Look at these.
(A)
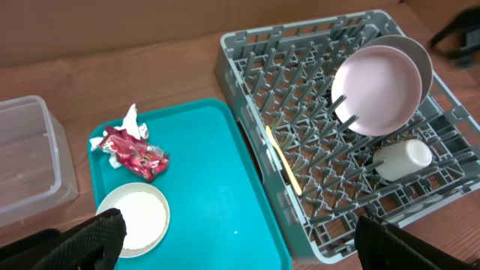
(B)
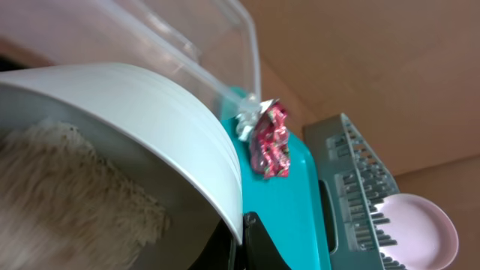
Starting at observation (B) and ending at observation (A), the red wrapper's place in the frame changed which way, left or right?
Left
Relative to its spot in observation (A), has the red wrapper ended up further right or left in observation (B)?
Right
